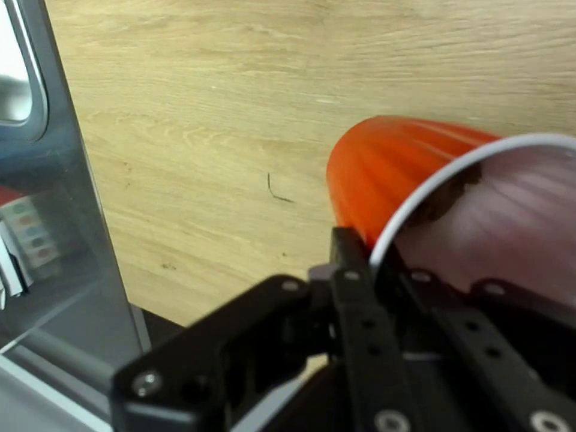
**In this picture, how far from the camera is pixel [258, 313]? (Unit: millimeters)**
107 millimeters

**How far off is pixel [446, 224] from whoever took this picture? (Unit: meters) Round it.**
0.20 meters

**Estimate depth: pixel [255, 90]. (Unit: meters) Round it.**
0.41 meters

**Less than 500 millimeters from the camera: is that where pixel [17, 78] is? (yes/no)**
no

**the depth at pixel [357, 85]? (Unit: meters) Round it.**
0.36 meters

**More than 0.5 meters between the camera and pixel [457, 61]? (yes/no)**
no

